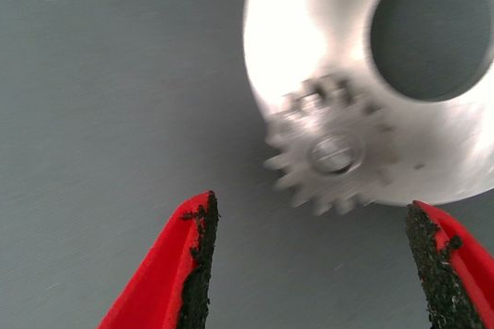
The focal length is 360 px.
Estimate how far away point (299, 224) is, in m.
0.155
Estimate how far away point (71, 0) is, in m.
0.132
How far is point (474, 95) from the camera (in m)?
0.135
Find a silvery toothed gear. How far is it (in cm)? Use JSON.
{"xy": [331, 137], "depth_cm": 12.7}
